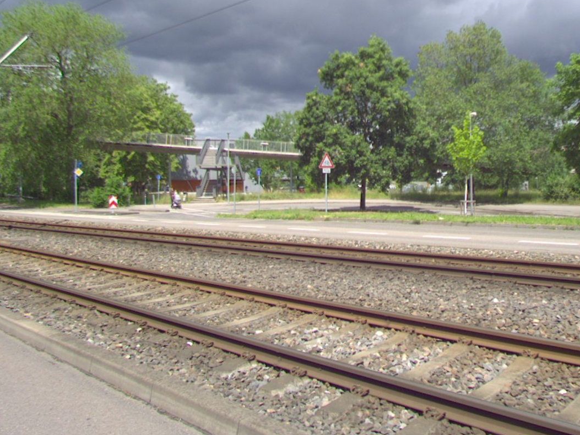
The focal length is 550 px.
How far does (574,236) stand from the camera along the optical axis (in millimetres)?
14859

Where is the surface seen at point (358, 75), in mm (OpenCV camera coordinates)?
(4437, -8880, 34773)

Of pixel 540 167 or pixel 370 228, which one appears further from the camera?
pixel 540 167

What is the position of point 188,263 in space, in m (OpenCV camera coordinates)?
(-1.87, 0.83, 10.75)

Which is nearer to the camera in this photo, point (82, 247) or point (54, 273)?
point (54, 273)

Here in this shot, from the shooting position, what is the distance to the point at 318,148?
34.8 m

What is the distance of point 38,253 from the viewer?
1353 cm

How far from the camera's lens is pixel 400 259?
10380 millimetres

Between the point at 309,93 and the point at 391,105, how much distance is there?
5.68 meters

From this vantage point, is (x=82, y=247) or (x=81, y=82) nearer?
(x=82, y=247)

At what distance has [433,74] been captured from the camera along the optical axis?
145 feet

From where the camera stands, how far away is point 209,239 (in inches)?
598

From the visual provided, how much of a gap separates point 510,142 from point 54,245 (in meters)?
35.6

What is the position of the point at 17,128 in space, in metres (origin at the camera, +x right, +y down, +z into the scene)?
(-22.05, -7.25, 48.10)

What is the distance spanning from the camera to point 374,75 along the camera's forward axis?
35.3 metres

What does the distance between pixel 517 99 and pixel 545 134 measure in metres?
4.54

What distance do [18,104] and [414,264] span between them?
50102 millimetres

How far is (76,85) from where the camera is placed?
48.5m

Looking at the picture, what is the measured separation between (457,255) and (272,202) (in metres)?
41.6

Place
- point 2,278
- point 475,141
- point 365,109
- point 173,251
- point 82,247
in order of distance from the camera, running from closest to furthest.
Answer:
point 2,278
point 173,251
point 82,247
point 475,141
point 365,109

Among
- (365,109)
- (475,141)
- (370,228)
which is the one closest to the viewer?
(370,228)

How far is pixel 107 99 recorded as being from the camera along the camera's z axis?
50.5m

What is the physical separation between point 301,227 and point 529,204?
27.7 meters
